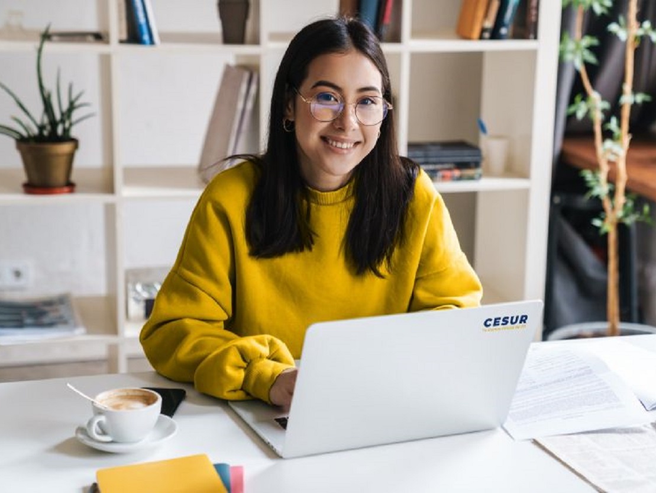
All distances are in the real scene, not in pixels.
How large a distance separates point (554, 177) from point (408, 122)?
0.52 m

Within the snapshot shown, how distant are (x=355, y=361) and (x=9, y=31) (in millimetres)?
1938

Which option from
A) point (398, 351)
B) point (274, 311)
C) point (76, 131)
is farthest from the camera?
point (76, 131)

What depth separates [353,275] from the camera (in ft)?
5.90

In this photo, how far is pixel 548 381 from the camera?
1569 millimetres

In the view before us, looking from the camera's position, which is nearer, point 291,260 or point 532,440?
point 532,440

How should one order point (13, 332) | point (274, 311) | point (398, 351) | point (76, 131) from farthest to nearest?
point (76, 131) → point (13, 332) → point (274, 311) → point (398, 351)

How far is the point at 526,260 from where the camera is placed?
3.03 metres

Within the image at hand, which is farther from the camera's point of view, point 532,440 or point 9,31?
point 9,31

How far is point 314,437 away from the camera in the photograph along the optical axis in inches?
51.1

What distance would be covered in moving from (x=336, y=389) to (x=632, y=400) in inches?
19.5

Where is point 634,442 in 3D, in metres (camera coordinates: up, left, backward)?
(-0.27, -0.42, -1.39)

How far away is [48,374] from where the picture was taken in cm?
337

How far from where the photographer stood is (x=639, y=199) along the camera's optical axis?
3.47m

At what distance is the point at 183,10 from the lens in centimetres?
326

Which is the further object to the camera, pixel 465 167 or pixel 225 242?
pixel 465 167

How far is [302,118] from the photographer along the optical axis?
1726 millimetres

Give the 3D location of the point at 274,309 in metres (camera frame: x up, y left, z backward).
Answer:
(-0.11, 0.09, -1.78)

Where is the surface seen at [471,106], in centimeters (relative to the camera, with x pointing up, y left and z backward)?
(47, -49, -346)

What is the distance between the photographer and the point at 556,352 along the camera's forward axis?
1.67 m

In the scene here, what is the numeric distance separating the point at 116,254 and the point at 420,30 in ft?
4.00

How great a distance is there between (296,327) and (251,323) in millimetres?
82

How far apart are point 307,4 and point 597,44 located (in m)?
0.95
